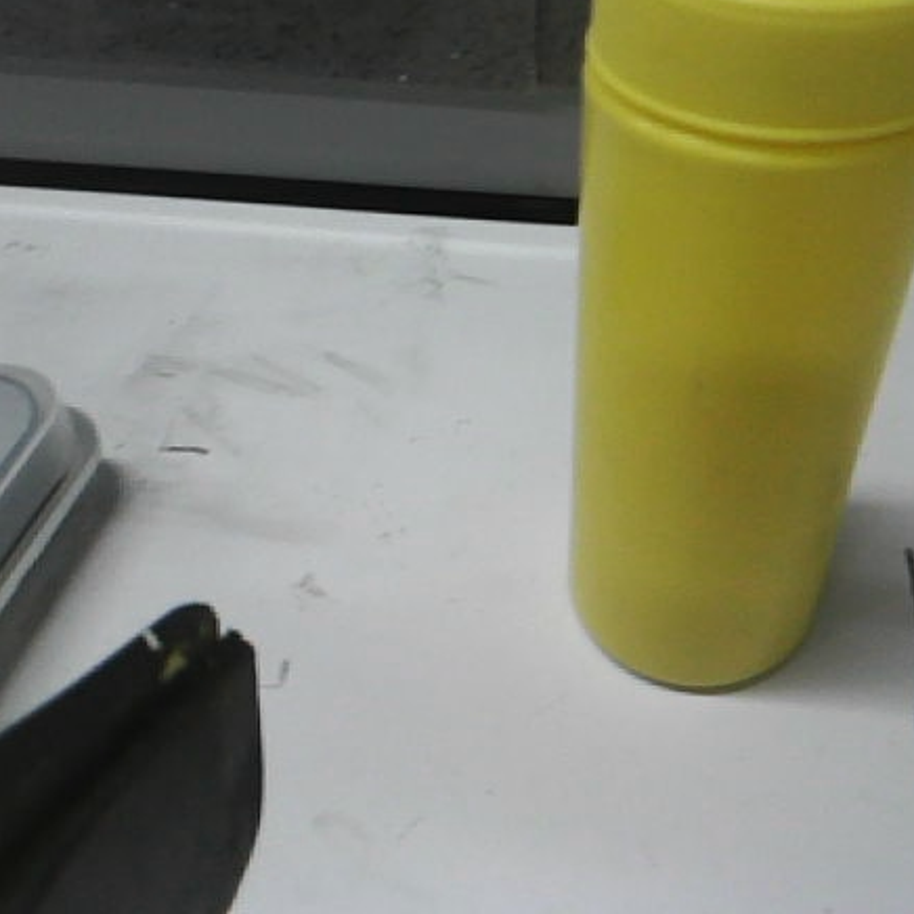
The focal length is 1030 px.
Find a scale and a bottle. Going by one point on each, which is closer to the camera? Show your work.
Scale: at (7, 485), depth ≈ 24.5 cm
Bottle: at (780, 53), depth ≈ 13.6 cm
Depths: 13.6 < 24.5
Answer: bottle
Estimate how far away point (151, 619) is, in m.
0.26
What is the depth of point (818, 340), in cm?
16.9
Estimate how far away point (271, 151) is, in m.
0.40
